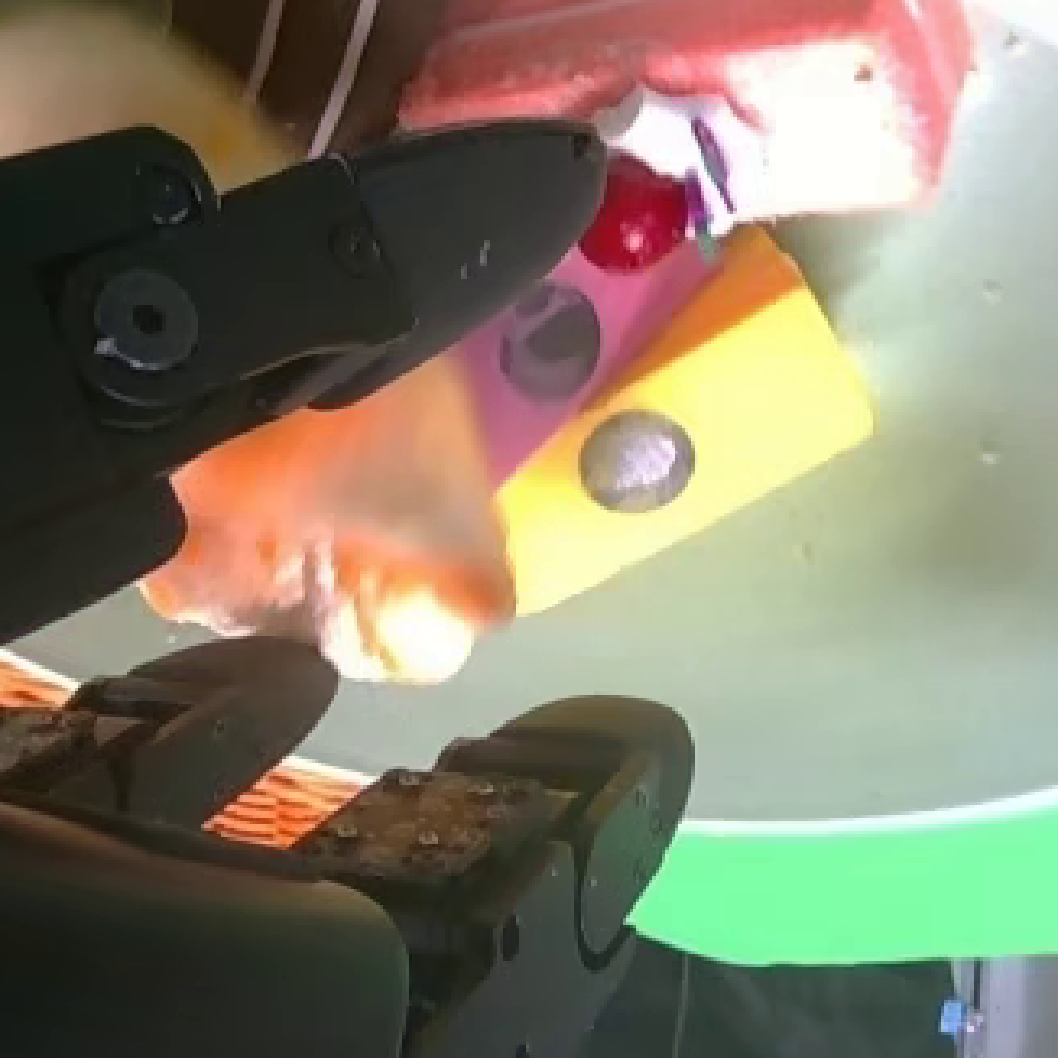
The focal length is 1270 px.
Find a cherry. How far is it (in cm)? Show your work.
Pixel: (647, 219)
Endpoints: (621, 272), (656, 174)
Size in the image = sqrt((656 - 621)**2 + (272 - 174)**2) = 104 px
Actual size ~ 1.3 cm
Distance from the camera = focal length * actual size / size in the image = 1270 * 1.3 / 104 = 15.9 cm
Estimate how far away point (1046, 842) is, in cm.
47.9
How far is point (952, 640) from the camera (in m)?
0.193
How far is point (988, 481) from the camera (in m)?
0.187
